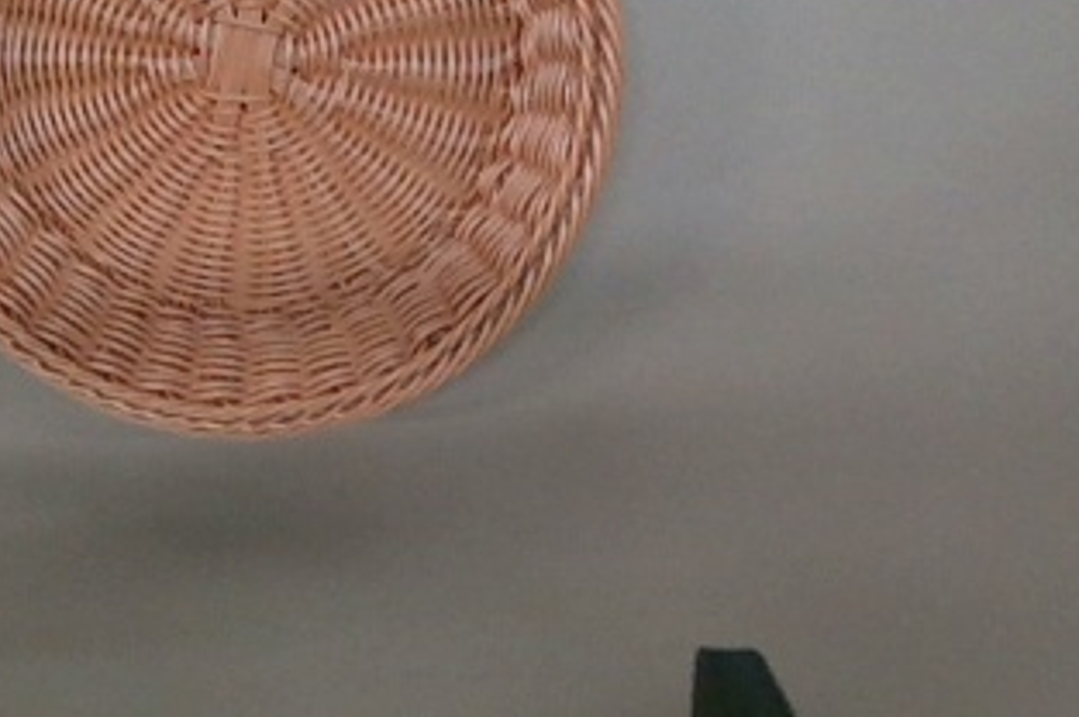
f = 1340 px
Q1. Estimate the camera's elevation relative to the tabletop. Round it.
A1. 56cm.

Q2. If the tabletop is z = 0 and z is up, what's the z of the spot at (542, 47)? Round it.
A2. 3cm.

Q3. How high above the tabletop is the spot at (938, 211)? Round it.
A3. 0cm.

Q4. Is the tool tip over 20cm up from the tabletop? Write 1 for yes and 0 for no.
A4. 1.

